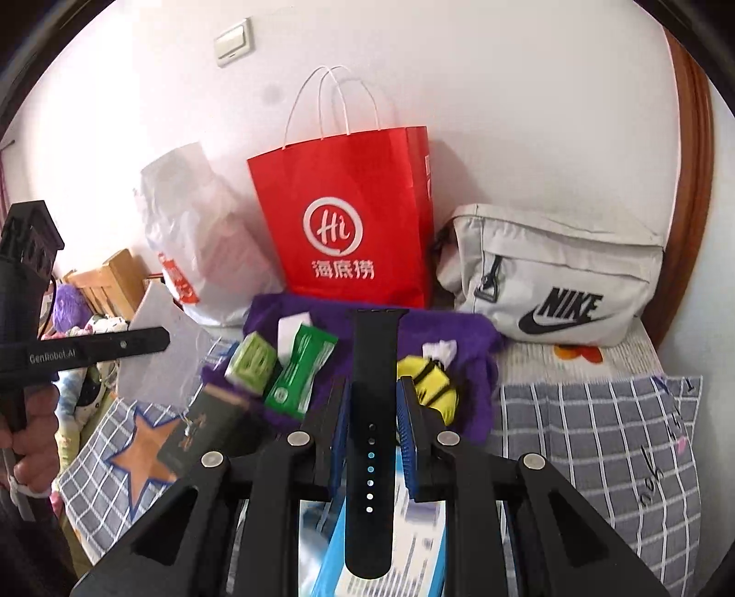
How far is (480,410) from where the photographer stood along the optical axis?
0.859 ft

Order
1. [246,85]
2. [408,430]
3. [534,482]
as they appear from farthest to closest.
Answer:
1. [246,85]
2. [408,430]
3. [534,482]

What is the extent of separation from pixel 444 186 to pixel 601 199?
10.70 inches

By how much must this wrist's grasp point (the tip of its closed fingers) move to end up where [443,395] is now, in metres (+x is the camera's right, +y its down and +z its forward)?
(0.064, 0.040, 0.121)

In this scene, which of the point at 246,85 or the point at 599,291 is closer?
the point at 599,291

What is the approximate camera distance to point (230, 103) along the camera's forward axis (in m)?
0.371

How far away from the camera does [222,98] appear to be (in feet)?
1.200

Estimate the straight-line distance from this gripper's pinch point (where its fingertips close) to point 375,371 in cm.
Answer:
1.0

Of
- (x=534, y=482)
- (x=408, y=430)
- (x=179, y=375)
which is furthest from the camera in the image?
(x=179, y=375)

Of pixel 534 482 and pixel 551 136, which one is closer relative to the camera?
pixel 534 482

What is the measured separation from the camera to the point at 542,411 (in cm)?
26.9

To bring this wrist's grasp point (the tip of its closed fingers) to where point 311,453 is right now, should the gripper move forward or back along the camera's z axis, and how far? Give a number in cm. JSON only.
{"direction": "back", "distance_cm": 5.2}

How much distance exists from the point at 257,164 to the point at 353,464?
38.0 centimetres

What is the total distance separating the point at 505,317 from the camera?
1.134ft

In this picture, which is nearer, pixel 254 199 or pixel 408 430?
pixel 408 430

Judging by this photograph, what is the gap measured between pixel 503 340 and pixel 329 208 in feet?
0.973

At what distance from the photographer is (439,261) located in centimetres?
40.8

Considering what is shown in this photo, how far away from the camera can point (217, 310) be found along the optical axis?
17.03 inches

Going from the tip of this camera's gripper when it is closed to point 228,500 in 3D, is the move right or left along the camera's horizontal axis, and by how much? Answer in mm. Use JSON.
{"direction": "left", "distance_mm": 41}

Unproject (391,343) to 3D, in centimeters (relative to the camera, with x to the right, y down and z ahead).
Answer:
(0.8, 1.5, 13.5)

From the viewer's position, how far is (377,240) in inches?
14.04

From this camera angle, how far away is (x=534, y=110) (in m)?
0.282

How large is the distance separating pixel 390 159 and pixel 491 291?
0.677 feet

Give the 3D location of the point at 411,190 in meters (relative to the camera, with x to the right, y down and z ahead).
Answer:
(0.044, -0.142, 0.305)

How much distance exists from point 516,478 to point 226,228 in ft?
1.552

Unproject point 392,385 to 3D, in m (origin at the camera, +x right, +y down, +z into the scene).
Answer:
(0.009, 0.032, 0.124)

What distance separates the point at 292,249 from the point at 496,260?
11.33 inches
